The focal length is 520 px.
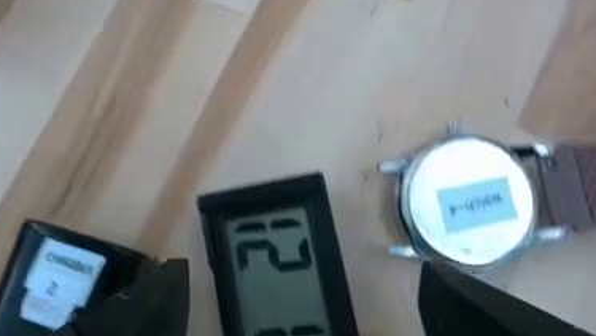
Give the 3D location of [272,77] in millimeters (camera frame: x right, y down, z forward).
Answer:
(-8, -28, 161)

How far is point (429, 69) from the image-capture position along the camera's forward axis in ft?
0.531

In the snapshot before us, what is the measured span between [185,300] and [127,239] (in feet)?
0.189

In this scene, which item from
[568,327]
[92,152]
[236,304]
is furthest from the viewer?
[92,152]

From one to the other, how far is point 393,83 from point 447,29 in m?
0.025

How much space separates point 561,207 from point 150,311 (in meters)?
0.113

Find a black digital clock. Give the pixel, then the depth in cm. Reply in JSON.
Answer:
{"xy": [280, 325], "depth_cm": 13.2}

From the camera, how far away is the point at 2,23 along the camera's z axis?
16.5 cm

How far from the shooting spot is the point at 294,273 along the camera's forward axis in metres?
0.135

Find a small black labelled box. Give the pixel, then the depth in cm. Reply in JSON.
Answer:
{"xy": [58, 292], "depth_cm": 11.3}

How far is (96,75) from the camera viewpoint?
16.1cm

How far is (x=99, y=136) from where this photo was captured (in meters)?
0.156

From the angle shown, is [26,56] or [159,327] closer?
[159,327]

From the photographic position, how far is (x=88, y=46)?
163 mm

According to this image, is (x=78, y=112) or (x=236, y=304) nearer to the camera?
(x=236, y=304)

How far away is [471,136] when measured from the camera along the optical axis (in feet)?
0.481

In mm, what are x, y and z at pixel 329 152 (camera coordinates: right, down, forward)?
(9, -5, 155)

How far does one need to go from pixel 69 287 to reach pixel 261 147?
0.222ft

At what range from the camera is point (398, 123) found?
15.7 cm

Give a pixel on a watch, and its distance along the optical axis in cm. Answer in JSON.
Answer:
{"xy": [471, 207], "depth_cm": 14.1}
